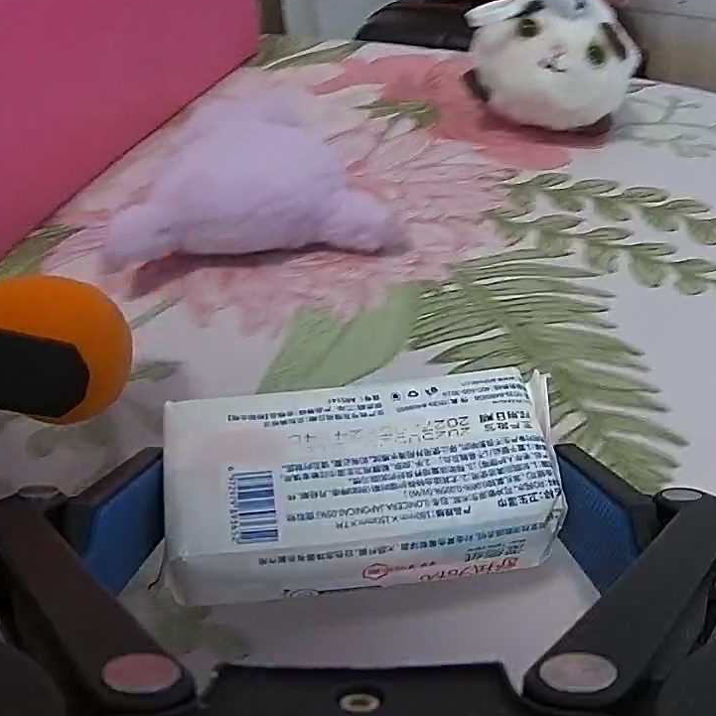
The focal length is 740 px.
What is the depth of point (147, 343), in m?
0.244
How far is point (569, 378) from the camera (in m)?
0.218
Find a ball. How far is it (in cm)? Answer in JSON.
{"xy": [106, 346], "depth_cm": 18.5}
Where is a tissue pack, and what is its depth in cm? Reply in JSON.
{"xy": [361, 484], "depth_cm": 12.4}
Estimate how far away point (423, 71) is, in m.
0.409
